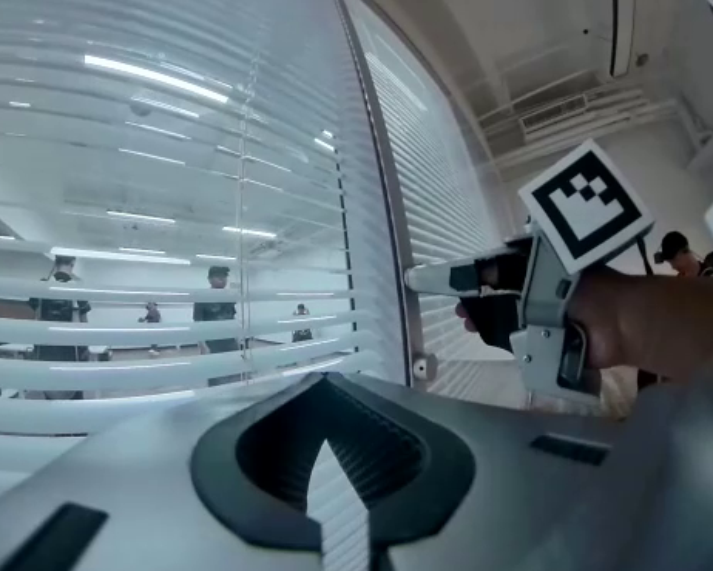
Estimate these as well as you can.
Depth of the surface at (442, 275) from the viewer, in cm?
19.3 centimeters.

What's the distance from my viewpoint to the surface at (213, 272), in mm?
135 millimeters.

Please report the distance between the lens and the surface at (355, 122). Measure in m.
0.263 meters.

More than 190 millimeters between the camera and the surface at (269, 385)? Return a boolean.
False

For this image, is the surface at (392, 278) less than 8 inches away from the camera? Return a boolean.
False

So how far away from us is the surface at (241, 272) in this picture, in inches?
5.8 inches.

